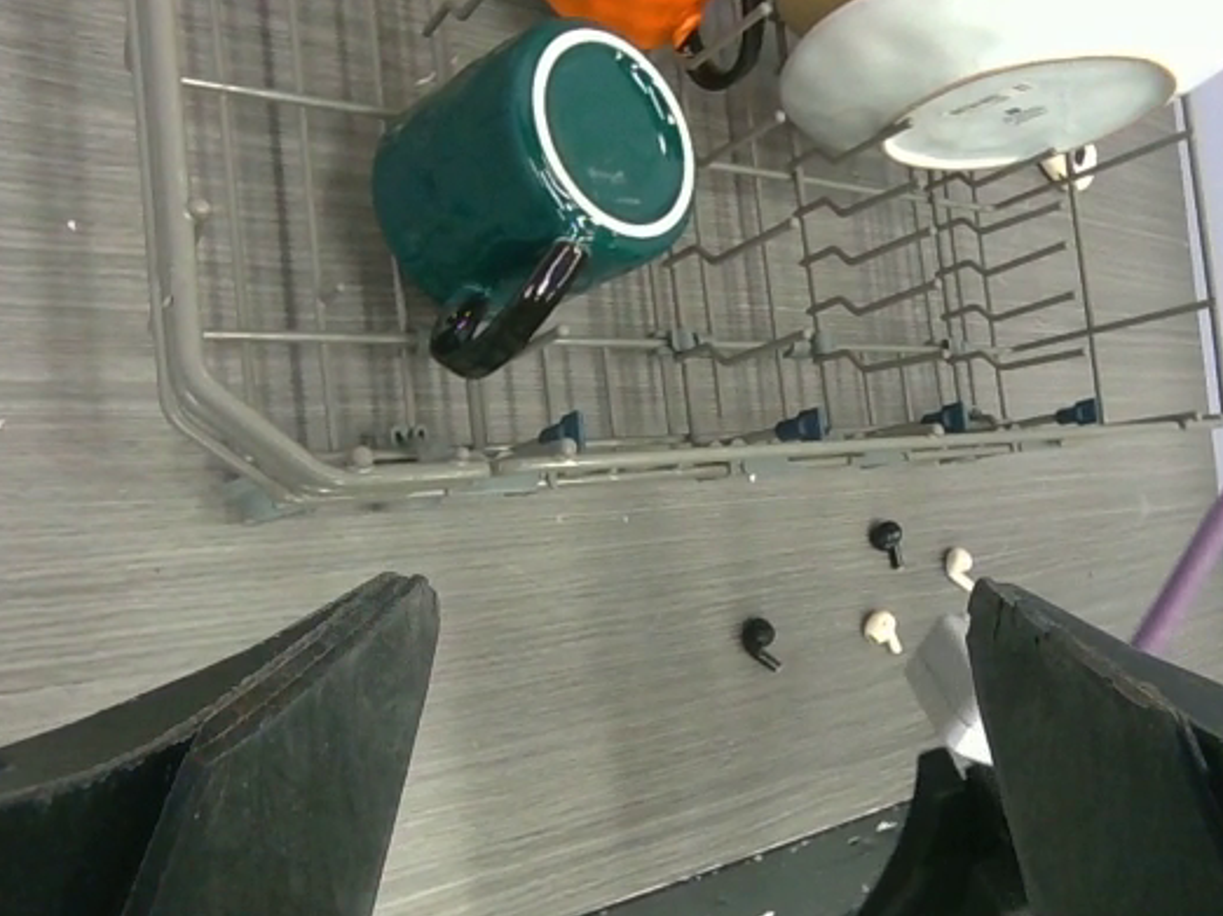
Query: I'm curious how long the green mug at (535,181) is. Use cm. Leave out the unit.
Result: 11.5
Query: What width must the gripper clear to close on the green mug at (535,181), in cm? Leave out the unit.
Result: 7.8
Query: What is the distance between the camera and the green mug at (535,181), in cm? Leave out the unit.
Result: 28.1
